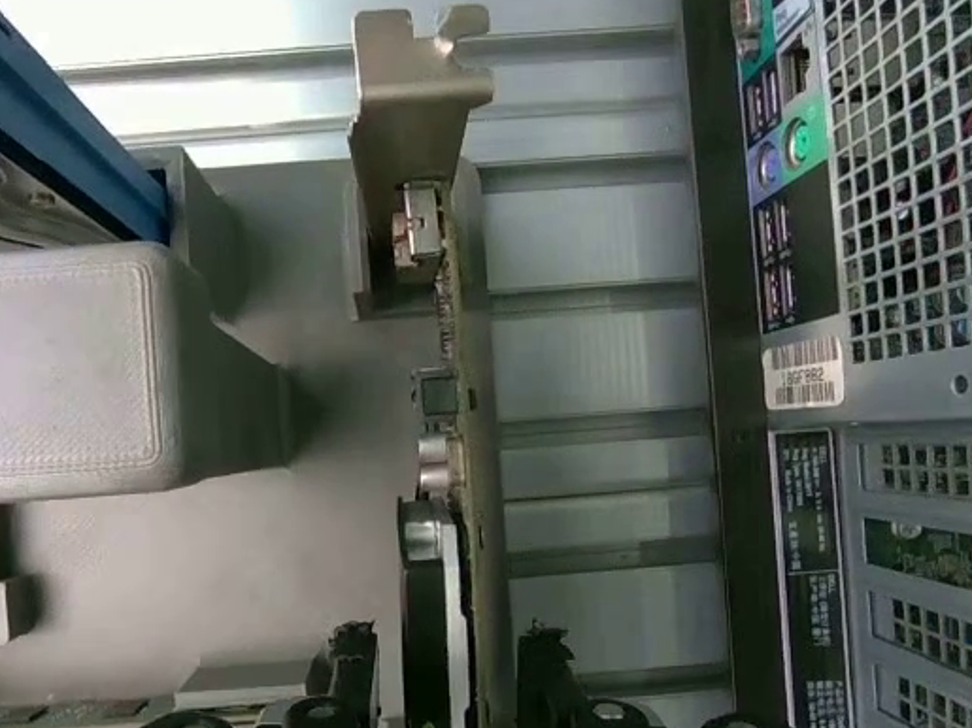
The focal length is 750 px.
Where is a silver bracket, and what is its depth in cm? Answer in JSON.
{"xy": [418, 95], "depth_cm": 10.4}
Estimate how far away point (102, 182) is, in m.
0.147
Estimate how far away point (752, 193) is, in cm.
21.0
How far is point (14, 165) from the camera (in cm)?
11.6
